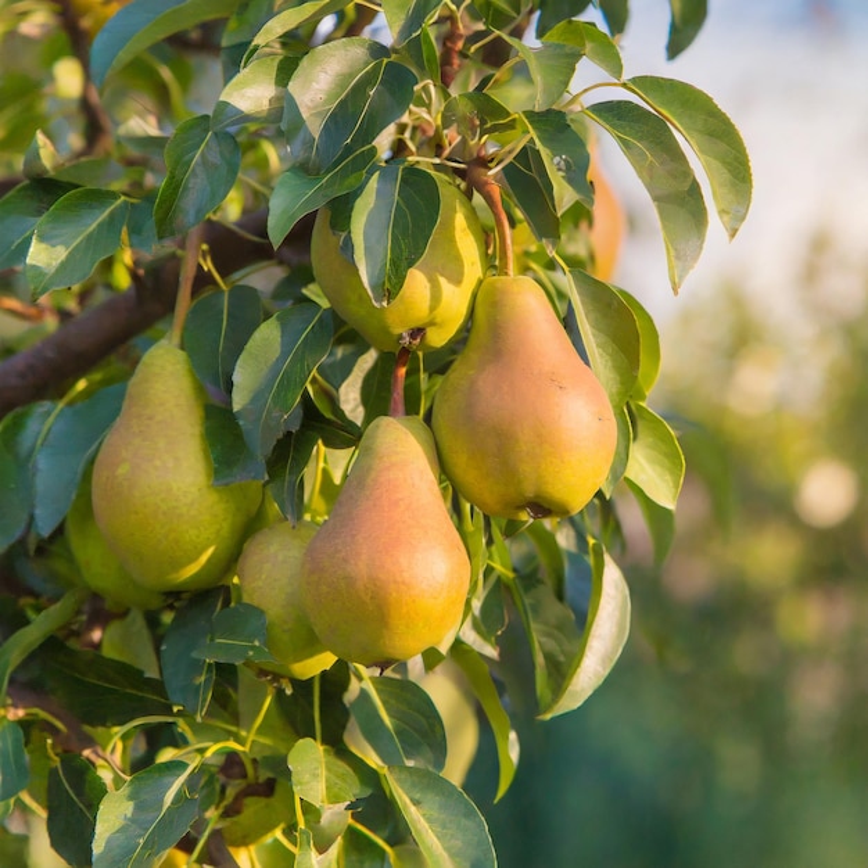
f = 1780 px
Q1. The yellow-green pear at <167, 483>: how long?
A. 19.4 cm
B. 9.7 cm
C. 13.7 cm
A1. B

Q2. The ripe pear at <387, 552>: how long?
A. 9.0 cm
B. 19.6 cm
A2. A

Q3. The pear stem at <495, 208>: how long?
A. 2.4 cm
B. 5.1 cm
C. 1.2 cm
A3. B

